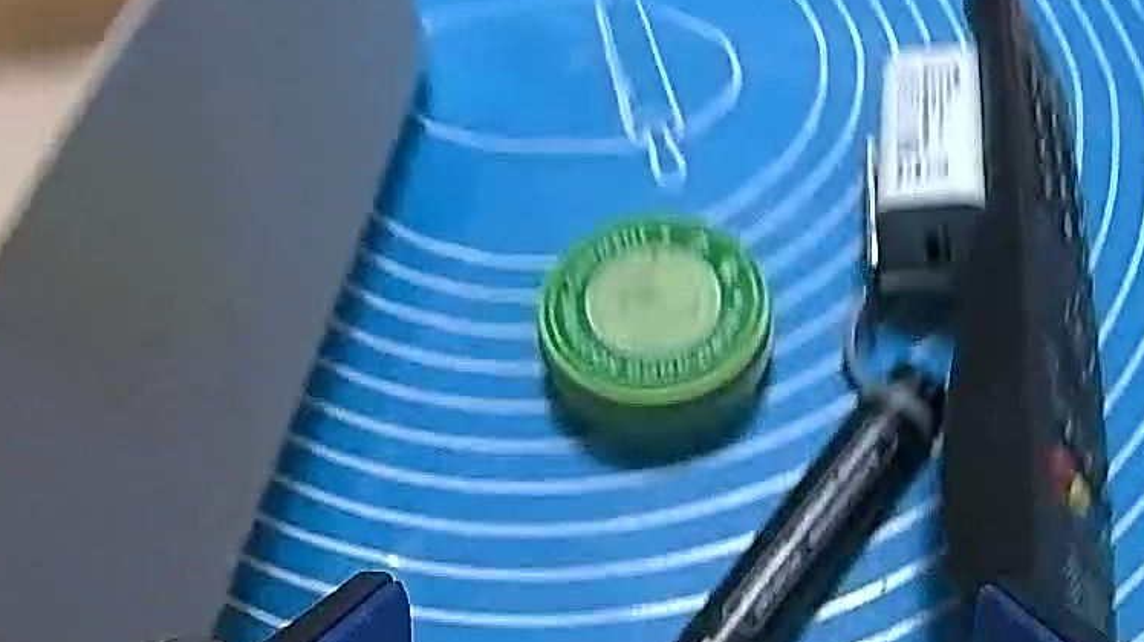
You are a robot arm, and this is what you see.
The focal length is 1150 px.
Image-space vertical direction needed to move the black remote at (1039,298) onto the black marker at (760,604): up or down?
down
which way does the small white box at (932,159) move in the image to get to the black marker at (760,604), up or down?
down
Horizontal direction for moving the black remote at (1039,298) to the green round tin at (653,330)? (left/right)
left
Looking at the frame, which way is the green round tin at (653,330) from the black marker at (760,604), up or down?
up
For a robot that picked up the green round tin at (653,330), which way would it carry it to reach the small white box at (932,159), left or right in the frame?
right
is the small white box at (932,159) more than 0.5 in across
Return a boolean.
true
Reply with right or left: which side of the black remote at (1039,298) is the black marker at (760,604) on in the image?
left
